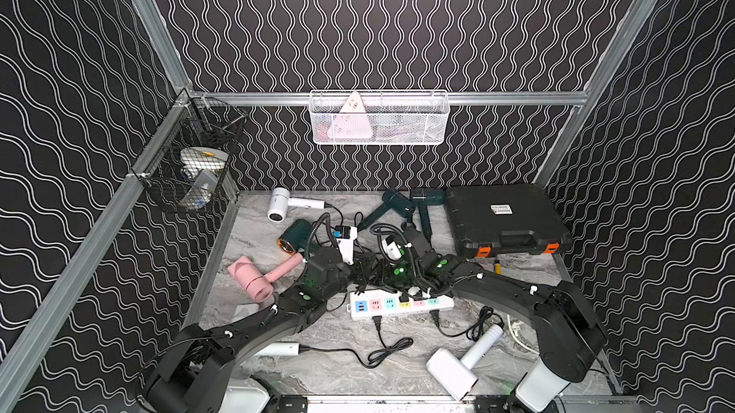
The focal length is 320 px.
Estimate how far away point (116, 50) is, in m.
0.688
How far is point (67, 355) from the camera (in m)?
0.586
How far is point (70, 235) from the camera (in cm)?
57.6
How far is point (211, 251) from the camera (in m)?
1.120
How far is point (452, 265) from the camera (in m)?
0.647
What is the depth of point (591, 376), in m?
0.820
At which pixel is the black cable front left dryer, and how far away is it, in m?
(404, 343), 0.849 m
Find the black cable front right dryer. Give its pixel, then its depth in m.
(474, 332), 0.877 m
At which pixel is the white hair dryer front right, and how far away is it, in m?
(456, 373), 0.782 m
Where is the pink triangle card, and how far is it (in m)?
(353, 119), 0.938 m
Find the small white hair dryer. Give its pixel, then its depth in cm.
(281, 198), 114.3 cm
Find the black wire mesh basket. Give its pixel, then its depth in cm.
(188, 166), 83.1 cm
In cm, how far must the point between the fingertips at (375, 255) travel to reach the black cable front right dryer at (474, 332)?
35.2
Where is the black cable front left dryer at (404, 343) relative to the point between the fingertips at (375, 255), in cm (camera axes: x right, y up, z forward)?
7.8, -23.8, 1.8
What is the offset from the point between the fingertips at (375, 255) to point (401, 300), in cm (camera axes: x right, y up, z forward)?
7.6, -13.8, 8.6
